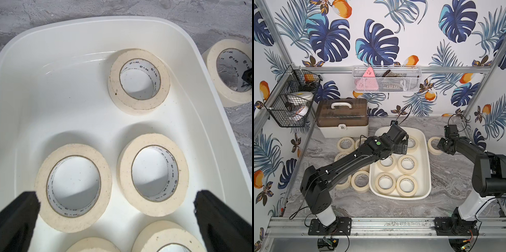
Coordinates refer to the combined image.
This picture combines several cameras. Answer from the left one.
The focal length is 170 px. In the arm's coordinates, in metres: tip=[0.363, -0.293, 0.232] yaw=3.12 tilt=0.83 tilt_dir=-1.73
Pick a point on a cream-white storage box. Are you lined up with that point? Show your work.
Cream-white storage box: pixel (2, 98)
Spot straight below the gripper: (98, 182)
Error right in the picture ≈ -0.139 m
Error up in the picture ≈ 0.103 m
Picture right, in the arm's axes = (cos(yaw), sin(yaw)) = (cos(3.12), sin(3.12)) = (-1.000, 0.022)
Picture up, in the arm's axes = (-sin(yaw), cos(yaw)) = (-0.022, -1.000)
Move = error right * picture right + error up * picture up = -0.139 * (-1.000, 0.022) + 0.103 * (-0.022, -1.000) = (0.137, -0.106) m
Goal = tip + move = (0.363, -0.293) + (0.137, -0.106) = (0.500, -0.399) m
Length of the move = sqrt(0.137^2 + (-0.106)^2) = 0.173 m
Lined up (within 0.02 m)? 0.173 >= 0.02, so no
